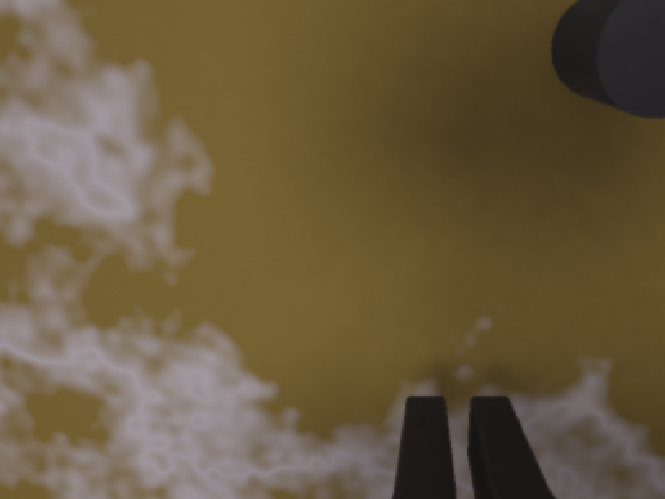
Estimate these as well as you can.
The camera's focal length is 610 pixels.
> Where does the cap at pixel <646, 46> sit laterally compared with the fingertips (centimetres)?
2 centimetres right.
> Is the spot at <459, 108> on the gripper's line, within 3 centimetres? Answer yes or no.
No.
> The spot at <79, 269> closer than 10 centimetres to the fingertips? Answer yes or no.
Yes.
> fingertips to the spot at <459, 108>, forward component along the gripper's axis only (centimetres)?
2 centimetres.
